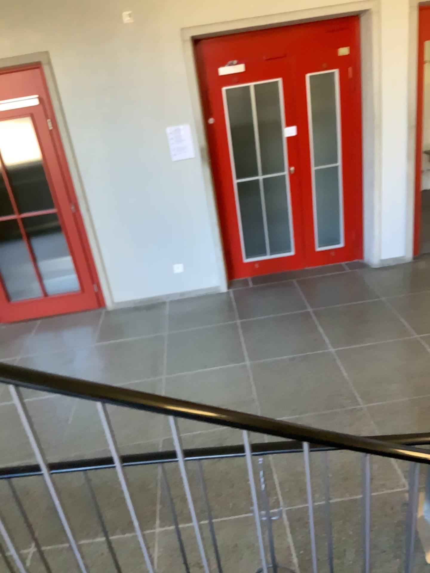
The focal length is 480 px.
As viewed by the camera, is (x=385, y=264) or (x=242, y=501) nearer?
(x=242, y=501)

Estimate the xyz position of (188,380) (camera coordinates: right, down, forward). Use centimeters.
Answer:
(-20, 77, 367)

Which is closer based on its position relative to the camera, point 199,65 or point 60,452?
point 60,452

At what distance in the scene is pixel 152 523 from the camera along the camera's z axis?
8.27ft

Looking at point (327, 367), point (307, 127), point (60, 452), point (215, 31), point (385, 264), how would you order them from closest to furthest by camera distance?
point (60, 452) < point (327, 367) < point (215, 31) < point (307, 127) < point (385, 264)

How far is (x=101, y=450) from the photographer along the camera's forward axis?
3.12 meters

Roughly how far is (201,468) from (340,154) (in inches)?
131

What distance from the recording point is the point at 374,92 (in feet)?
14.3

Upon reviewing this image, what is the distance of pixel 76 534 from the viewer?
2527 mm

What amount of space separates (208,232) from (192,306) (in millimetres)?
760

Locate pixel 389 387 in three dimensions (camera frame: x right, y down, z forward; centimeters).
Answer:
(120, 73, 327)

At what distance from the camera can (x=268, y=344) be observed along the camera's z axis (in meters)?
3.99

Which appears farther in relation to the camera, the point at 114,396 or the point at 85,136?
the point at 85,136

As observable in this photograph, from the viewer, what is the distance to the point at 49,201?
4684mm

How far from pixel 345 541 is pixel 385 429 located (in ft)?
2.61

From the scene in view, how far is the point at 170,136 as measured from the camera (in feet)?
14.5

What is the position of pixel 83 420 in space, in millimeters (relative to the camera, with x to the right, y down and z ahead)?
(-925, 992, 3391)

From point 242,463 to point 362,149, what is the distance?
10.5ft

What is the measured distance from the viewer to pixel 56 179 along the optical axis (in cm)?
455

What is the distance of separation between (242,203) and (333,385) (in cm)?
223

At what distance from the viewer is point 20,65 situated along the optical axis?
4113 millimetres

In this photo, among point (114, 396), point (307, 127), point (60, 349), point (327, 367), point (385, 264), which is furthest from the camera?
point (385, 264)

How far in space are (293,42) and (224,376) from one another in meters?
3.04
